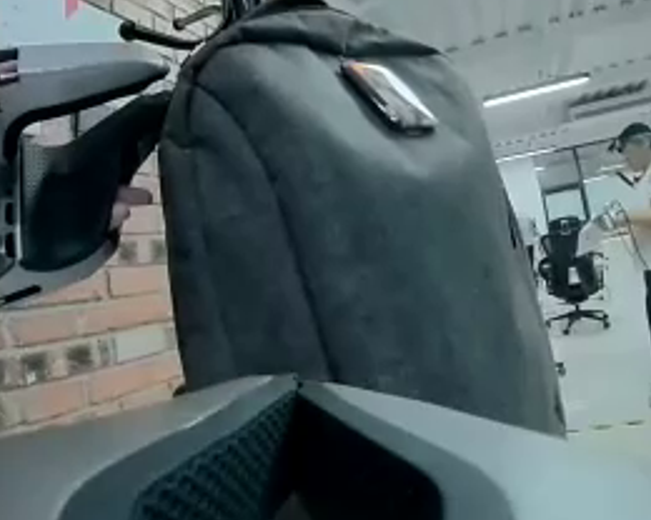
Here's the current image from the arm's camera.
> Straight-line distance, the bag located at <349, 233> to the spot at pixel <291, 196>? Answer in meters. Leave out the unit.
0.030
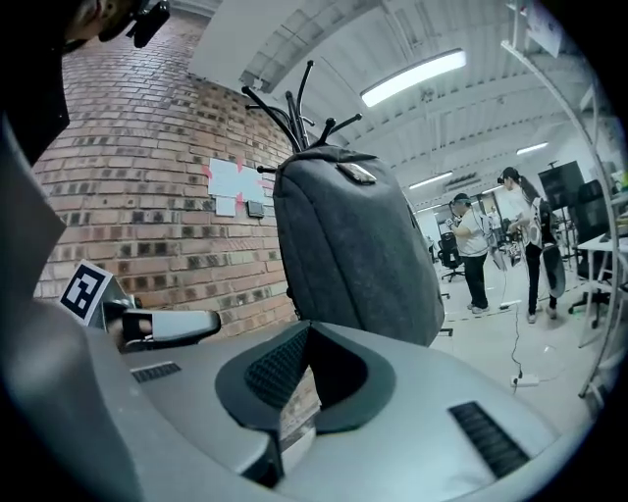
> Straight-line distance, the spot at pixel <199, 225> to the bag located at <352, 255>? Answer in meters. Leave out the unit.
0.628
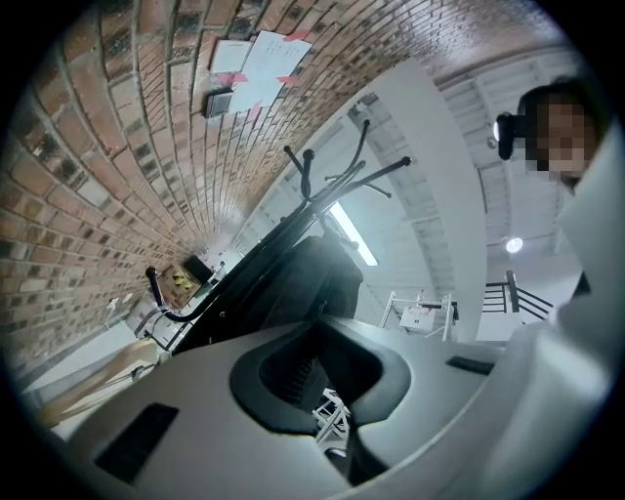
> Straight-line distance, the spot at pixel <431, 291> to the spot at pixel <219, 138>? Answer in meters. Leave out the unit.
3.261
